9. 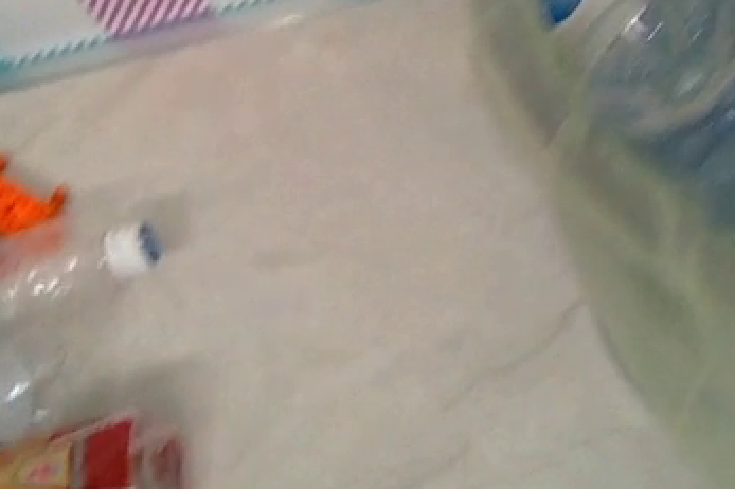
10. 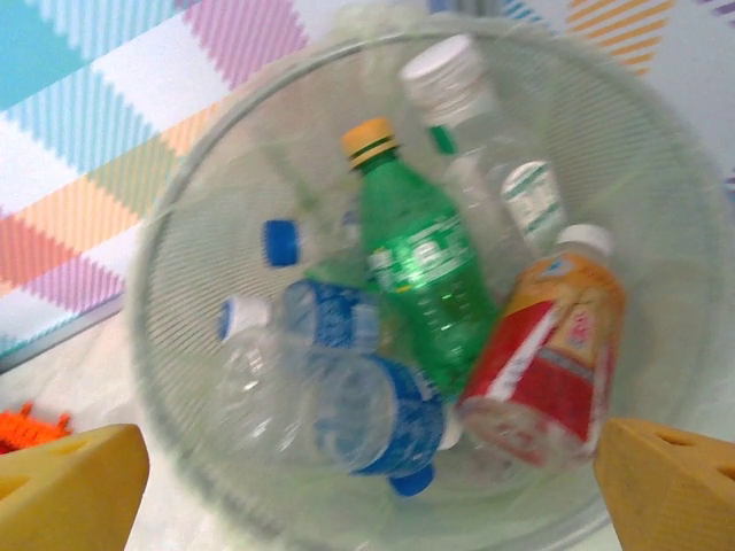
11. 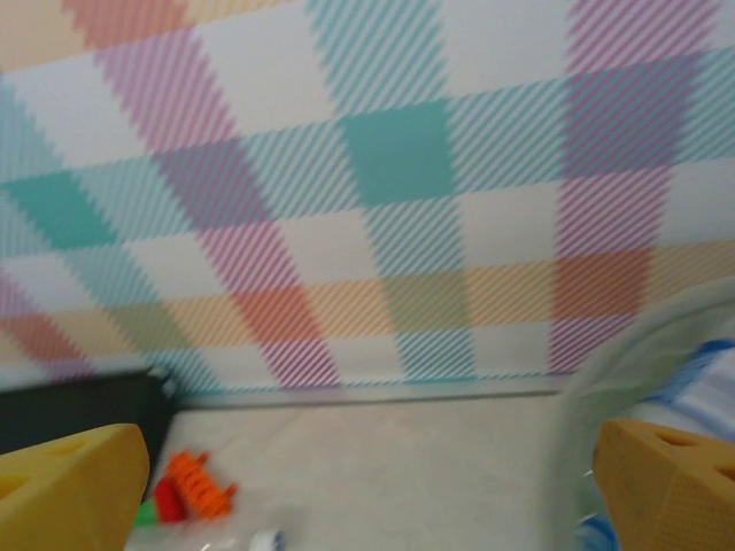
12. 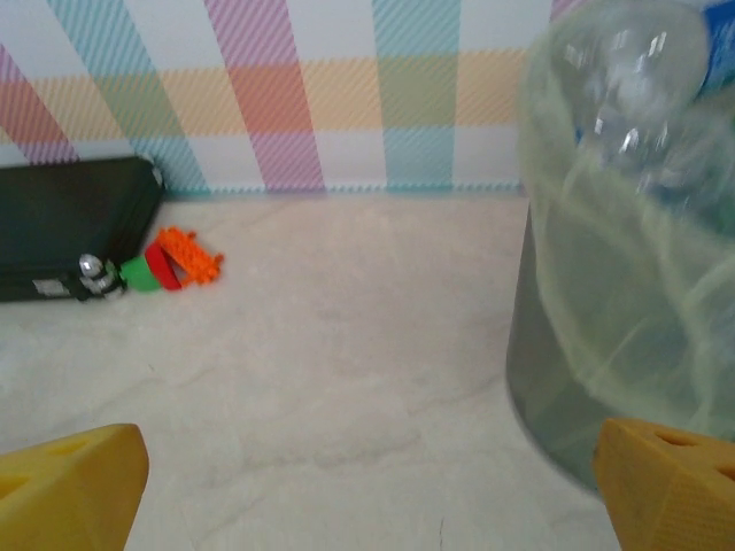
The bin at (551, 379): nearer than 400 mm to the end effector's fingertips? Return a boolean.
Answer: True
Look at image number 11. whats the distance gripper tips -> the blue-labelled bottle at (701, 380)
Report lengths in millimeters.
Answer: 165 mm.
